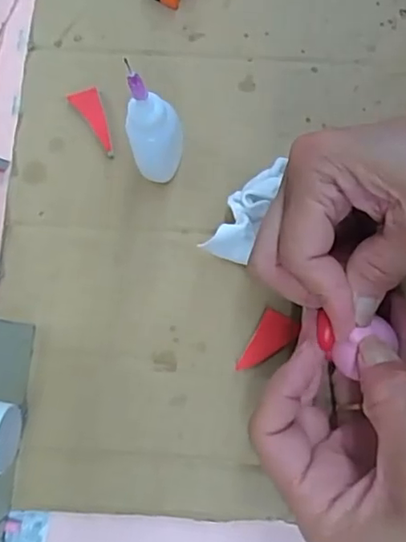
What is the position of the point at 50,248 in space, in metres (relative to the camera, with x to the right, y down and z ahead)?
(-0.078, -0.013, 0.306)

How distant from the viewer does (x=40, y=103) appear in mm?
316

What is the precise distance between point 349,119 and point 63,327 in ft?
0.613

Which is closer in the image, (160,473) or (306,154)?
(306,154)

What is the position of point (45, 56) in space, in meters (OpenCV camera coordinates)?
(-0.089, -0.122, 0.321)

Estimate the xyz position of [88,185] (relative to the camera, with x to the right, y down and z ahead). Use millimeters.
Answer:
(-60, -47, 308)

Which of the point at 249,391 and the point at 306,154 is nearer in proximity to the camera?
the point at 306,154

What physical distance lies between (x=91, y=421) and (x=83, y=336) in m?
0.040

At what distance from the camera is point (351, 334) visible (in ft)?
0.790

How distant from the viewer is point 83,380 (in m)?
0.294

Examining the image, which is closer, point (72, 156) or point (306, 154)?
point (306, 154)

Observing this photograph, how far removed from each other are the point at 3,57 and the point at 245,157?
15.2cm

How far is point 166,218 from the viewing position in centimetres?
30.5

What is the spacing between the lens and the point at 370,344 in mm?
237

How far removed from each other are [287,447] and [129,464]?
0.084 meters

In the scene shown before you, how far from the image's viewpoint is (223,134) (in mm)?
310

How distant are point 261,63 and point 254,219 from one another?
0.323 feet

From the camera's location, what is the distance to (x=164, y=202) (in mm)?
306

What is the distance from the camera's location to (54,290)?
0.992 ft

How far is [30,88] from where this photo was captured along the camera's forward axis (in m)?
0.318

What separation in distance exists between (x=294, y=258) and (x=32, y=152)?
0.164m
